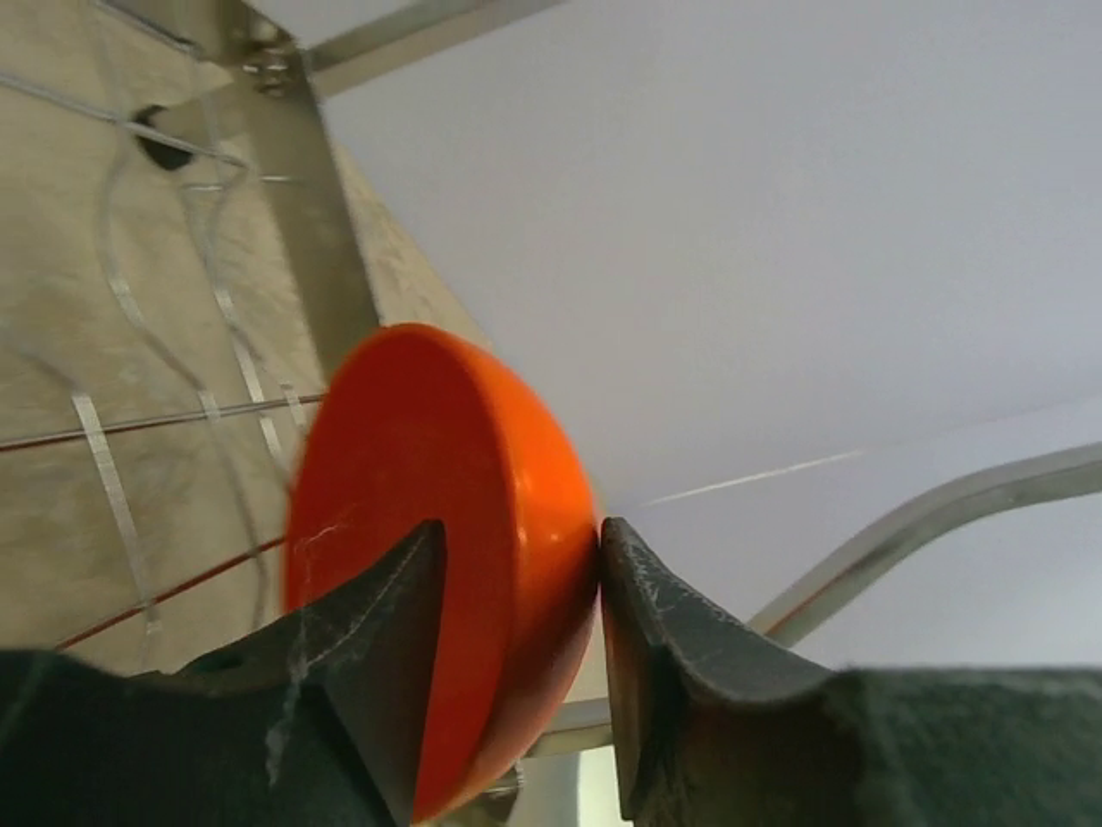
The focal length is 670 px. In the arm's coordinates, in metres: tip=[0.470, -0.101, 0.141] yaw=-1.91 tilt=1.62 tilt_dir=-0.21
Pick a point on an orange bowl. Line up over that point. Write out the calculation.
Orange bowl: pixel (431, 431)
Where the gripper would land: (73, 652)
Offset right in the image ≈ -0.011 m (measured in the arm's xy plane; from this camera angle, the point appears right of the landing spot)
Offset up in the image ≈ 0.033 m
Image right, in the arm's axes = (cos(yaw), sin(yaw)) = (cos(-1.91), sin(-1.91)) = (-0.333, -0.943)
Image up, in the arm's axes = (-sin(yaw), cos(yaw)) = (0.943, -0.333)
Move = offset right × image right + offset up × image up = -0.011 × (-0.333, -0.943) + 0.033 × (0.943, -0.333) = (0.035, -0.001) m
Goal = tip + move = (0.470, -0.101) + (0.035, -0.001) = (0.505, -0.102) m
Distance to move = √(0.035² + (-0.001)²) = 0.035 m
Lined up already (within 0.02 m)? 0.035 ≥ 0.02, so no
